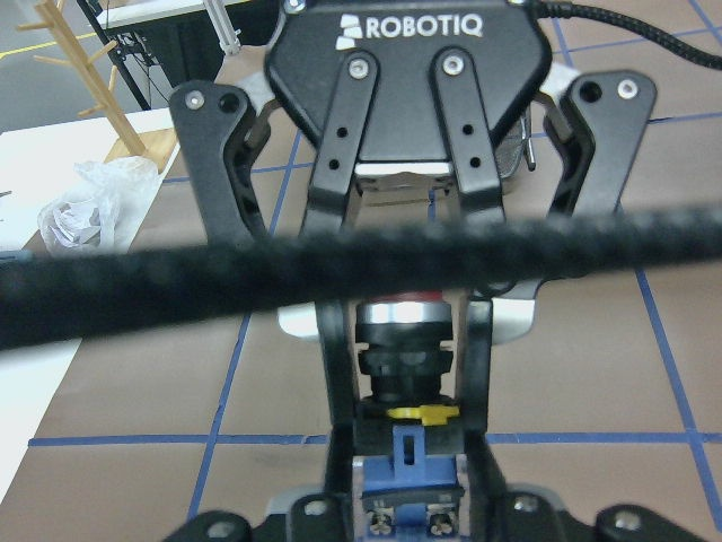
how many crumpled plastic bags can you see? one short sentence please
there's one crumpled plastic bag.

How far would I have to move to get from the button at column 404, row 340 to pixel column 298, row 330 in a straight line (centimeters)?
3.0 cm

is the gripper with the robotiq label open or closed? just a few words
partly open, around an object

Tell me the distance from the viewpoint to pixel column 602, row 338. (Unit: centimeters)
55.8 cm

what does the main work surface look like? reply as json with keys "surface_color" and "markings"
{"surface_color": "brown", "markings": "blue grid lines"}

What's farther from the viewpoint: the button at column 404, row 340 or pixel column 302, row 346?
pixel column 302, row 346

